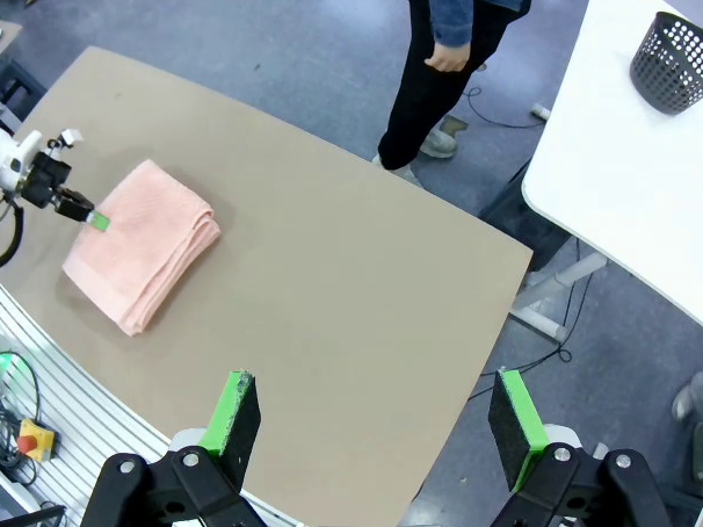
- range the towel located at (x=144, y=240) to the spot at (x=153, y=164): 0.147 m
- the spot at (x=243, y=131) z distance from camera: 0.780 m
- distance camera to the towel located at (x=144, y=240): 0.646 m
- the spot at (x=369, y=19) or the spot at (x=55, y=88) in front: the spot at (x=55, y=88)
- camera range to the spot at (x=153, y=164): 0.687 m
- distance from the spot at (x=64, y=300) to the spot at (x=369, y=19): 2.051 m
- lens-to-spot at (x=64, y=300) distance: 0.677 m
